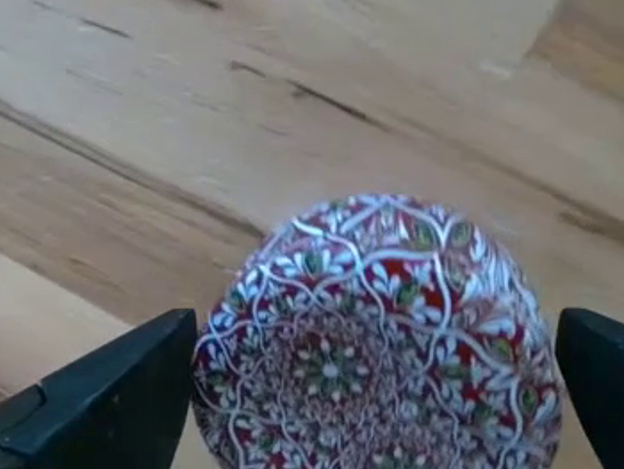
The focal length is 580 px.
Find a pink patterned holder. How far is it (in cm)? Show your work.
Pixel: (377, 405)
Edges: (195, 379), (553, 365)
Apparent span = sqrt((553 - 195)**2 + (379 - 365)**2) = 358 px
Real span ~ 5.7 cm
Distance from the camera = focal length * real span / apparent span = 580 * 5.7 / 358 = 9.2 cm
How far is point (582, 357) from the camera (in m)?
0.10
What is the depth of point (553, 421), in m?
0.09
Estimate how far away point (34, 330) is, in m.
0.15
